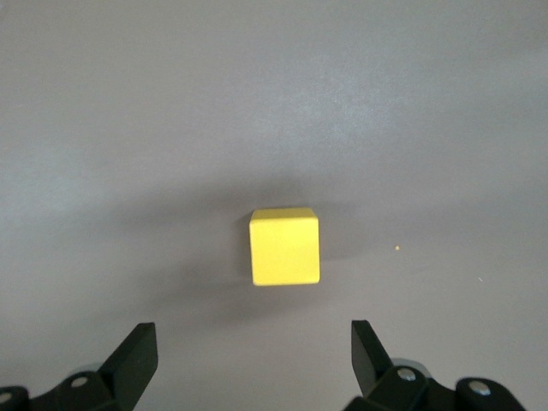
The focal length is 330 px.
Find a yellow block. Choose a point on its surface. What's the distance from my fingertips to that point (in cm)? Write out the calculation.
Where the fingertips would meet: at (254, 327), depth ~ 16.4 cm
Yellow block: at (283, 247), depth ~ 24.5 cm
Forward = object depth - fingertip depth = 24.5 - 16.4 = 8.1 cm
Right of the fingertips ~ 1.7 cm
Down from the fingertips ~ -3.0 cm
Total distance = sqrt(forward**2 + right**2 + down**2) = sqrt(8.1**2 + 1.7**2 + (-3.0)**2) = 8.8 cm
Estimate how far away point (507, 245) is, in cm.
28.8
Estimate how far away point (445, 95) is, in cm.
26.6
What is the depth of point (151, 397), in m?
0.314
